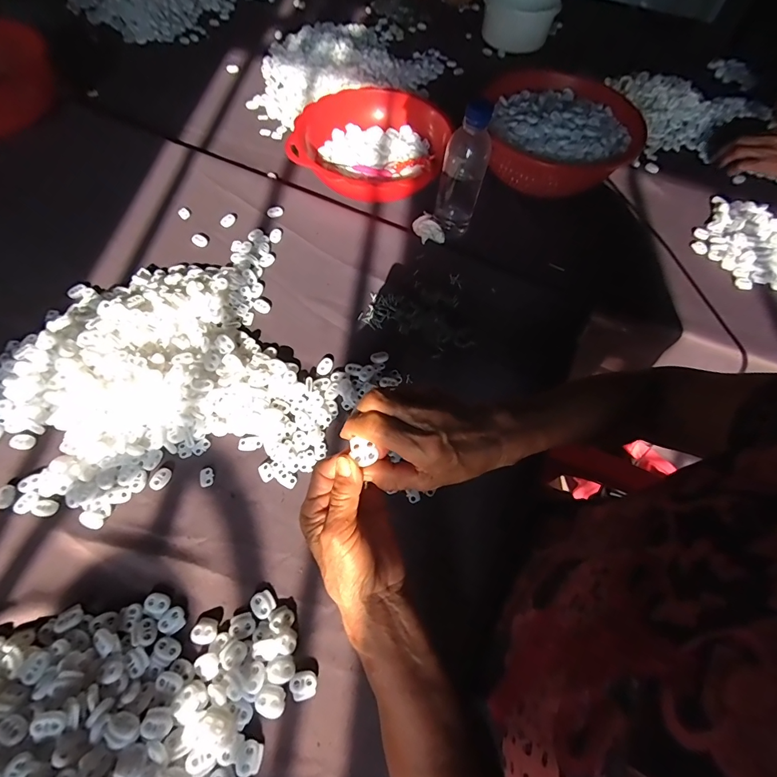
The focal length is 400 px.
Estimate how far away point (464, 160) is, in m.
0.520
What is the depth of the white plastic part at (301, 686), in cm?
33.7
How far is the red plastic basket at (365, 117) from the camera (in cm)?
63.3
